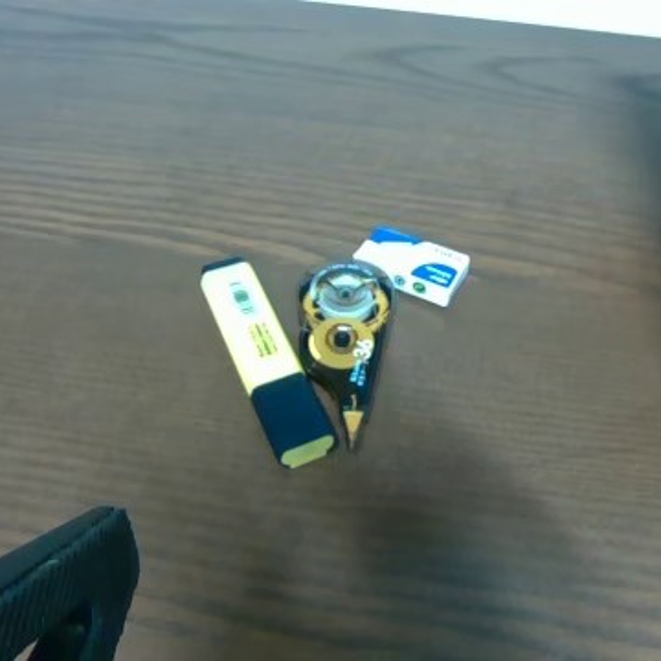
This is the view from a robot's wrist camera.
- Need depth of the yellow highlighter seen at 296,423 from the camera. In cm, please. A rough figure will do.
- 24 cm
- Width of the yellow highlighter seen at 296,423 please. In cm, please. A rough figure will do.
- 2 cm
